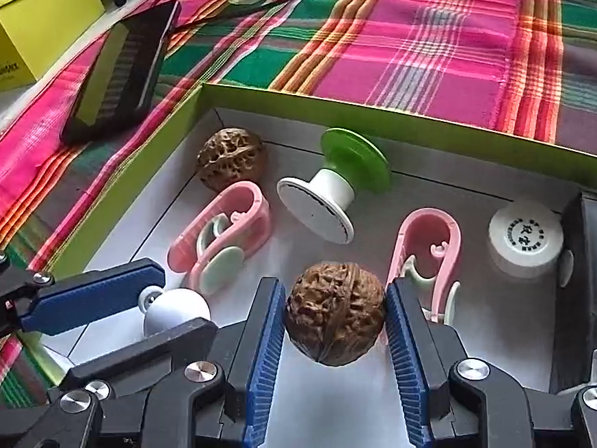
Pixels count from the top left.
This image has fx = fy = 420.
Q1. The walnut near (x=335, y=314): how wide? [m] Roughly is fine. Tell me briefly.
A1. About 0.03 m across.

Q2. Tell me how far into the scene the walnut near (x=335, y=314) sits, measured from the camera. [m] Roughly is fine. Tell me briefly.
A2. The camera is 0.11 m from the walnut near (x=335, y=314).

